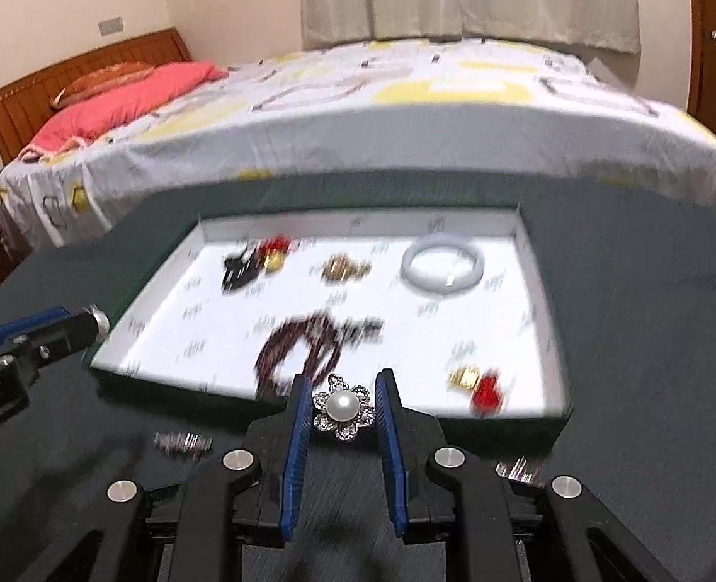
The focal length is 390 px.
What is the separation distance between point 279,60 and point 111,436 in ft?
6.25

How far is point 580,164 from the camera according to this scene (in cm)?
45.5

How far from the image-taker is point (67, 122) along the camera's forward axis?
38.76 inches

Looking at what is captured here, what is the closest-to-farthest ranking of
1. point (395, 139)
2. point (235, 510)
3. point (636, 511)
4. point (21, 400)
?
point (235, 510), point (21, 400), point (636, 511), point (395, 139)

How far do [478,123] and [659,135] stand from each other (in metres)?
0.28

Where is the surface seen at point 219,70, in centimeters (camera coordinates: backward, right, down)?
(-146.4, -62.0, -100.3)

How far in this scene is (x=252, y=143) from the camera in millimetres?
597

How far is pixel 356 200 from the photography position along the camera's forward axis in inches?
18.41

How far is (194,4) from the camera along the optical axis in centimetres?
163.8

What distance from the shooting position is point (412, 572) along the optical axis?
147mm

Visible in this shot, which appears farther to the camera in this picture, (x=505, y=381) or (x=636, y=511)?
(x=505, y=381)

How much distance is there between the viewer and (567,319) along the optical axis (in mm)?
254

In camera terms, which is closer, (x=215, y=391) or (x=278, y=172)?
(x=215, y=391)

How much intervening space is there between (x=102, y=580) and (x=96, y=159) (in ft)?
3.16

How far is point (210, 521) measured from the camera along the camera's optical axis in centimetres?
5.6

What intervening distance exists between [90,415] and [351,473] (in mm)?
210

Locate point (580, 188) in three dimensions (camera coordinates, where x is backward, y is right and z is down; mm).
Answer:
(-423, 286, -130)

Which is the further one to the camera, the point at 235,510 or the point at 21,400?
the point at 21,400

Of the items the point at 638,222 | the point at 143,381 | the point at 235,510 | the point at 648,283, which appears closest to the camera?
the point at 235,510

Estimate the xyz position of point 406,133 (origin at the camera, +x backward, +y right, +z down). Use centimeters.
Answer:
(-51.7, 7.0, -22.4)

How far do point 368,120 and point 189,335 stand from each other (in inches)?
15.71

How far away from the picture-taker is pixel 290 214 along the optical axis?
14.42 inches

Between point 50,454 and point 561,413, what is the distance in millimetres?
346
